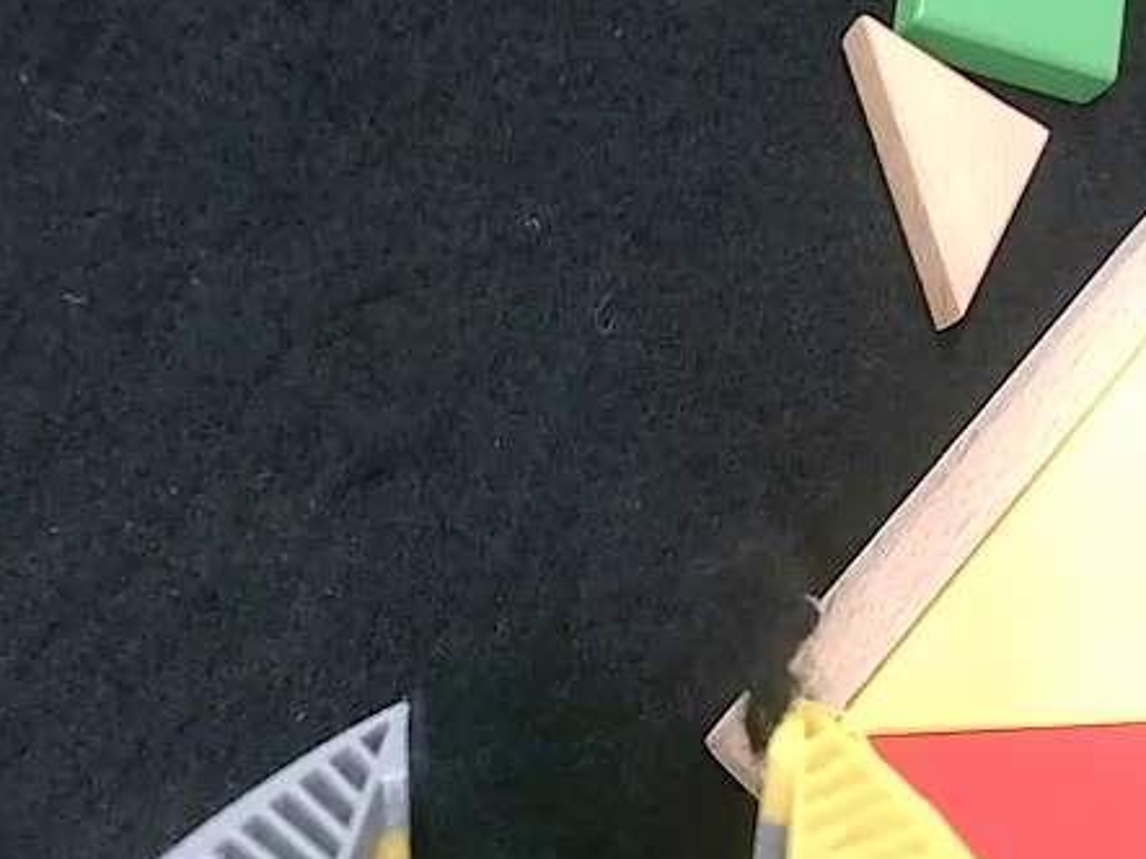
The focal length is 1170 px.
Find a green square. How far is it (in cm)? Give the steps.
Position in the image: (1036, 21)
Opposite edges: (896, 29), (1121, 29)
Span in pixels = 1121 − 896 = 225 px
Real span ≈ 3.6 cm
Depth = focal length × real span ÷ span in pixels = 1170 × 3.6 ÷ 225 = 18.7 cm
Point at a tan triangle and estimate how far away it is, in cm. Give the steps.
Position in the image: (961, 151)
Opposite edges: (886, 178), (1040, 126)
Span in pixels = √((1040 − 886)² + (178 − 126)²) = 163 px
Real span ≈ 2.5 cm
Depth = focal length × real span ÷ span in pixels = 1170 × 2.5 ÷ 163 = 17.9 cm
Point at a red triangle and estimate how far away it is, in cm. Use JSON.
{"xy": [1121, 834], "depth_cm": 16.8}
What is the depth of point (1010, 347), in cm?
18.1
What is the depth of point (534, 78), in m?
0.174
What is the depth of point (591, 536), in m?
0.166
